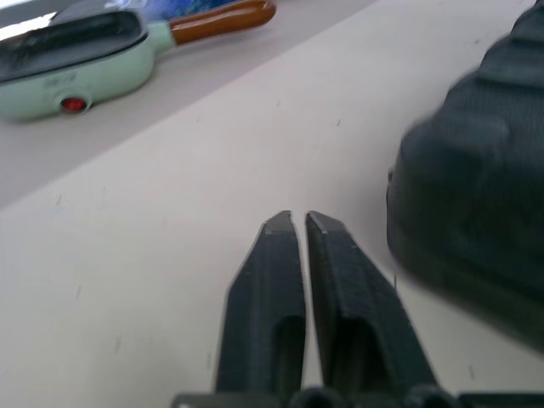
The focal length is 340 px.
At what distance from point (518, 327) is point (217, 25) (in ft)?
1.266

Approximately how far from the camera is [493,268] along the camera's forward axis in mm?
119

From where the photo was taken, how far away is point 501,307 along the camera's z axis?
12.0 centimetres

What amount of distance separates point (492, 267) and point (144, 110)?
27.0 cm

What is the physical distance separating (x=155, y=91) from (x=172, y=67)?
5.6 cm

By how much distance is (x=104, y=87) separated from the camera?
1.031 ft

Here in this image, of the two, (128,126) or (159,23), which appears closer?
(128,126)

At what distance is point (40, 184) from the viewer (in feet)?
0.743

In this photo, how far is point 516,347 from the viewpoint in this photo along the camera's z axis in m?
0.113

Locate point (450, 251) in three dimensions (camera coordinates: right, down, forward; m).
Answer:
(0.068, 0.018, 0.129)

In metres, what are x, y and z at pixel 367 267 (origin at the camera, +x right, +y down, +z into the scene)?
(0.020, 0.013, 0.071)

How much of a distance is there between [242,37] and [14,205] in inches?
11.58

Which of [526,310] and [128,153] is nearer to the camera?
[526,310]

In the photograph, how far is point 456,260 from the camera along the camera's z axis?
128mm

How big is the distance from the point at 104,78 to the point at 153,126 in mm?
99

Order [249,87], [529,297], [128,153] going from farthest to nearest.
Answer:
[249,87] > [128,153] > [529,297]

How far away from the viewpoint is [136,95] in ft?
1.024

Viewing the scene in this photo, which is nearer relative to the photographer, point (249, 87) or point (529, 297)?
point (529, 297)

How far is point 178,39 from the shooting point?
1.220 feet

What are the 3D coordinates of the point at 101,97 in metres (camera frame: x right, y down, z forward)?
(-0.163, -0.103, 0.319)

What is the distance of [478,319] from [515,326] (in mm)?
11

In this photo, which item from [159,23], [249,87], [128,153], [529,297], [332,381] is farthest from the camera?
[159,23]

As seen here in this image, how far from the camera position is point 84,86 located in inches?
12.10
